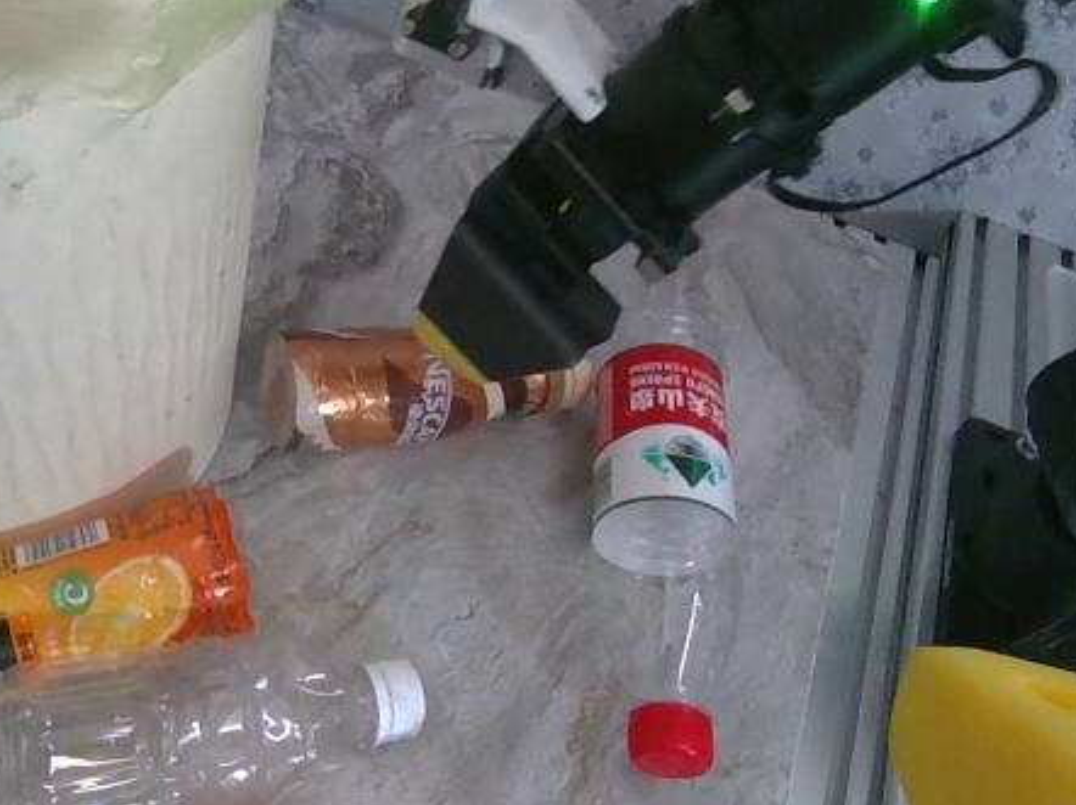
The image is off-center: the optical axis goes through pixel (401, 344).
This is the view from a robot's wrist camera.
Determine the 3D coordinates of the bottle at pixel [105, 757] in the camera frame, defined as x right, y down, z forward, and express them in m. (-0.095, 0.134, 0.307)
